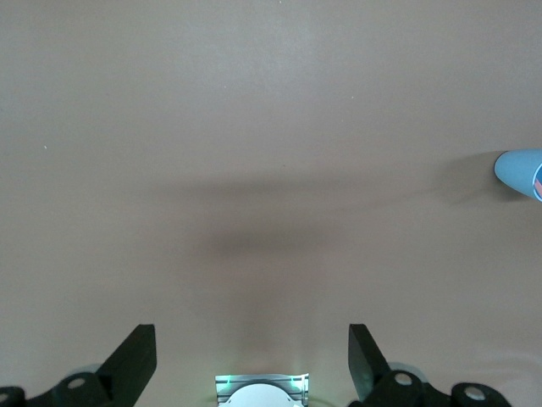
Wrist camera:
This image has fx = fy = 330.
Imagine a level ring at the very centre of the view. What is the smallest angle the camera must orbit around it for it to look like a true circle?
18 deg
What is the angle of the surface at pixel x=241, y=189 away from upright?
90 deg
